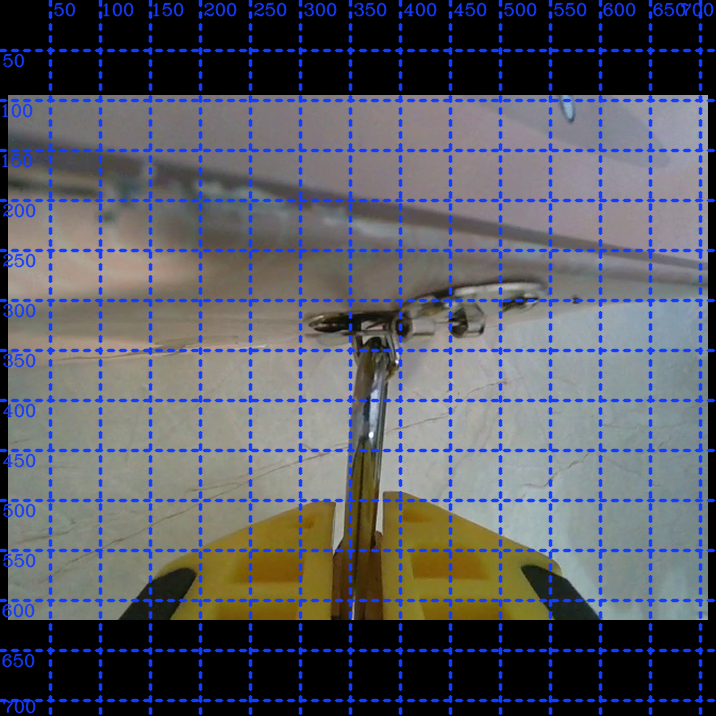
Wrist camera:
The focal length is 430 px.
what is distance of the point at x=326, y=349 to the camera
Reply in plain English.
Close to 5.1 inches.
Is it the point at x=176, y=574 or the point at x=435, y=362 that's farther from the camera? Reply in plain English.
That's the point at x=435, y=362.
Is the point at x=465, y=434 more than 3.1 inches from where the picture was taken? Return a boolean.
True
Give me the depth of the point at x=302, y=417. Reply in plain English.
It's about 4.8 inches away.
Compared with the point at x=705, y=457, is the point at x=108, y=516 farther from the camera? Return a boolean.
False
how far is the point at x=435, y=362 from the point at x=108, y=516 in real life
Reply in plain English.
Around 4.4 inches, point to point.
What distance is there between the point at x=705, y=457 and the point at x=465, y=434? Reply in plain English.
The distance is about 11.5 inches.
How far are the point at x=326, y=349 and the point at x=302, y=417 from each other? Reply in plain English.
Looks like 0.9 inches.
